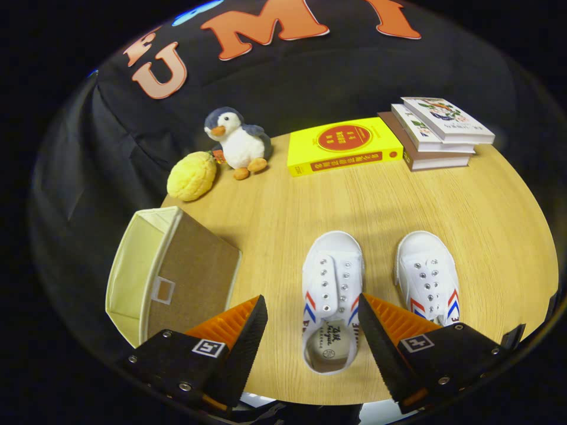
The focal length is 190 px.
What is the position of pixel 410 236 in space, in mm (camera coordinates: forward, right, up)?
(222, 171, -37)

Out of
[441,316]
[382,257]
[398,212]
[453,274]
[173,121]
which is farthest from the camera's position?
[173,121]

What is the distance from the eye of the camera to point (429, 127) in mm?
306

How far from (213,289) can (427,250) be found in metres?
0.335

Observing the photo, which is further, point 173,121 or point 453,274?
point 173,121

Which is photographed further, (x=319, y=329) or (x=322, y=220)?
(x=322, y=220)

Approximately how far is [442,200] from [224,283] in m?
0.437

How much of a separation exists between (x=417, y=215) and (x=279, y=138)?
0.517 metres

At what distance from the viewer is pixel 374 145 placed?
373 millimetres

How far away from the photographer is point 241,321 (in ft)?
0.333

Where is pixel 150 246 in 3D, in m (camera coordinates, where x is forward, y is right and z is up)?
(0.357, -0.305, -0.081)

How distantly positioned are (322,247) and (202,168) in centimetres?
42.0

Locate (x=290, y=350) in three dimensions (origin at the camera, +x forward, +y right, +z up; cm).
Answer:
(21.5, 0.1, -23.2)

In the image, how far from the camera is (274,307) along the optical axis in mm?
271

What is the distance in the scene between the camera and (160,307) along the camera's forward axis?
7.60 inches

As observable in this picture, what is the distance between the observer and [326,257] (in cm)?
24.6

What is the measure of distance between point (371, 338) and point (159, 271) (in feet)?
0.834

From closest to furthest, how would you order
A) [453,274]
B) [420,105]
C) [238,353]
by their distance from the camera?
[238,353]
[453,274]
[420,105]

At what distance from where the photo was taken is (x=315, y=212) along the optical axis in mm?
362

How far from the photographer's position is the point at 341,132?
44.7 centimetres

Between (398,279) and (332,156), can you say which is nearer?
(398,279)

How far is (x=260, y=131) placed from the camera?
438mm

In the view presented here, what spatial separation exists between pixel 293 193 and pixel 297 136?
217 mm
